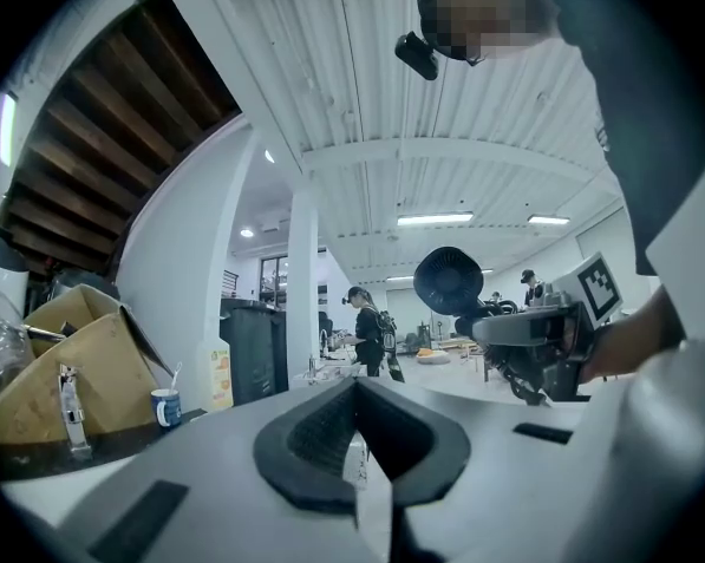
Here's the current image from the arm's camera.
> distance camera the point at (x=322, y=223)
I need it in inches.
103.8 in
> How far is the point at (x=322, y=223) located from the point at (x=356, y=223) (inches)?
27.3 in
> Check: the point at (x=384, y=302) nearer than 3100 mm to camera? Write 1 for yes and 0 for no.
0
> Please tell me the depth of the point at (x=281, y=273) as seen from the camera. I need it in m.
6.615 m
